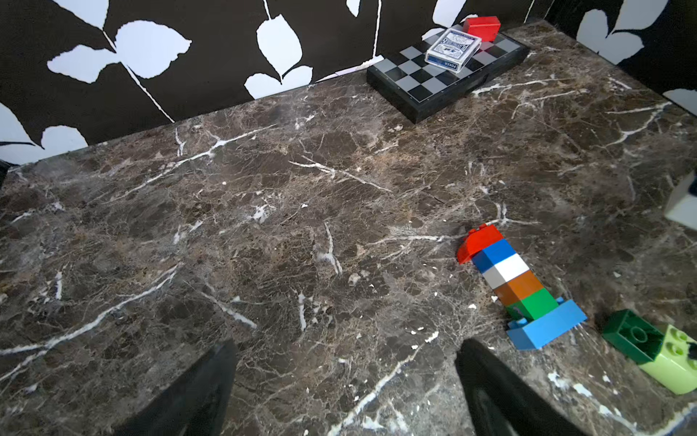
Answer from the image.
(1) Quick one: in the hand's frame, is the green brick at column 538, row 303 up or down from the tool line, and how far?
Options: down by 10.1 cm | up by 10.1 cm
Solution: down by 10.1 cm
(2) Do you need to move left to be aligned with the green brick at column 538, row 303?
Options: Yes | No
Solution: No
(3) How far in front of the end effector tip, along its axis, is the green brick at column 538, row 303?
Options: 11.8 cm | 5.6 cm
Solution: 11.8 cm
